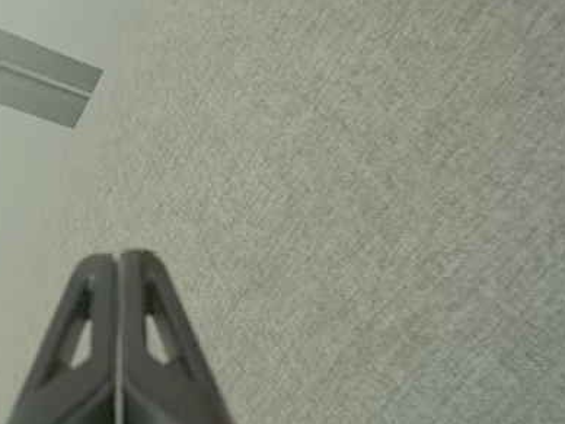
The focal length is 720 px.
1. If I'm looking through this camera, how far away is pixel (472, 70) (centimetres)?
19.4cm from the camera.
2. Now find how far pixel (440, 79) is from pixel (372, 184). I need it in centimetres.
About 3.2cm, straight-line.
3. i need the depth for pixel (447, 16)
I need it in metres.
Close to 0.205m.
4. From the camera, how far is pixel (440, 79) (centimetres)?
Around 20.1cm.
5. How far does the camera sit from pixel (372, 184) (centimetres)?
Close to 20.9cm.
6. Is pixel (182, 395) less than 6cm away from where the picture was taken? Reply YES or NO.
NO
